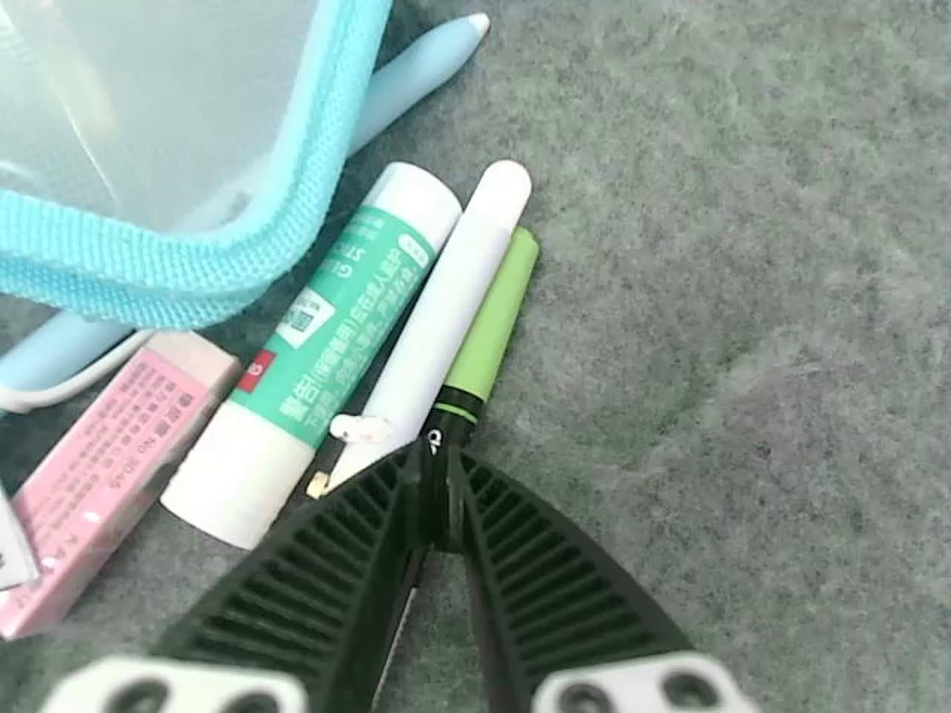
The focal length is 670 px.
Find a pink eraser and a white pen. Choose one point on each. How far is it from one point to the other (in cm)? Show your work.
Pink eraser: at (104, 476), depth: about 12.2 cm
White pen: at (448, 312), depth: about 14.4 cm
Gap across the image: about 6.8 cm
Depth gap = 14.4 - 12.2 = 2.2 cm
Distance = sqrt(gap across the image^2 + depth gap^2) = sqrt(6.8^2 + 2.2^2) = 7.1 cm
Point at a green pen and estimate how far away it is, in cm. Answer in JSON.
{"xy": [498, 312], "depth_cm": 15.0}
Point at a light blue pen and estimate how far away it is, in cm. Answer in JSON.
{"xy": [424, 61], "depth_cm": 16.1}
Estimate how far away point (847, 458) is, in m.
0.17
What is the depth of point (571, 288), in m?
0.16
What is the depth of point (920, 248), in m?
0.19
